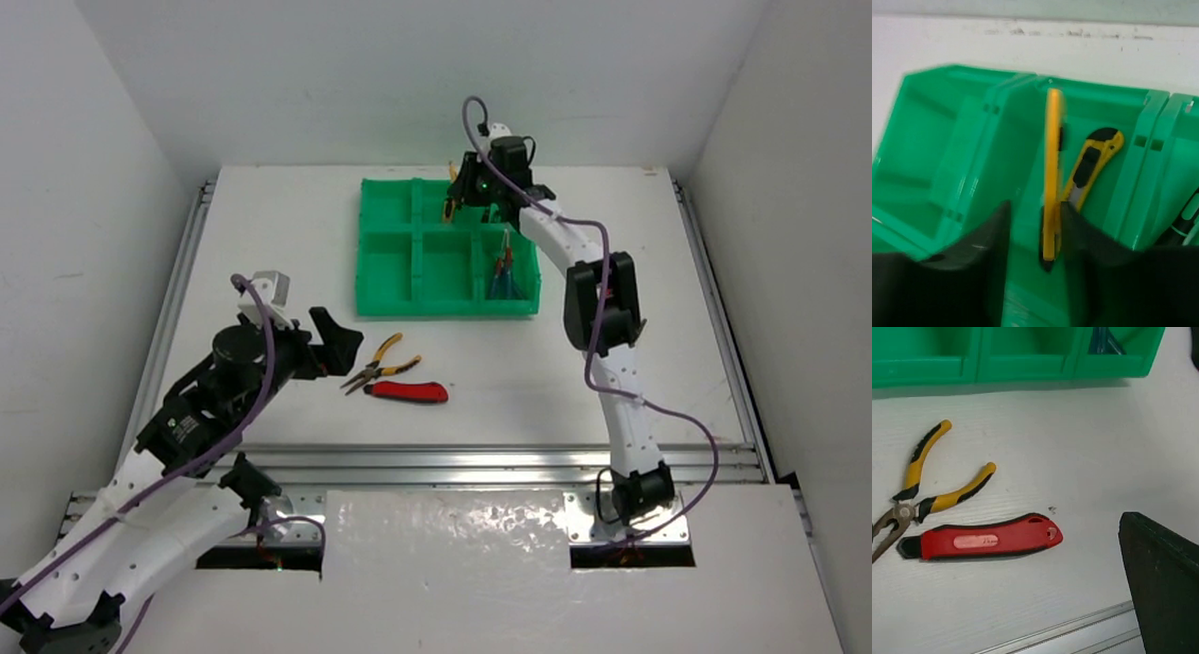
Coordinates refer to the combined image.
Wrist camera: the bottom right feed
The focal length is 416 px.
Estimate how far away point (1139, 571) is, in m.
0.128
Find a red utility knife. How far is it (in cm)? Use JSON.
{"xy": [987, 536], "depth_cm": 38.8}
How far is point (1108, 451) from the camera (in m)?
0.500
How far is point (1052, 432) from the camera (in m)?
0.475
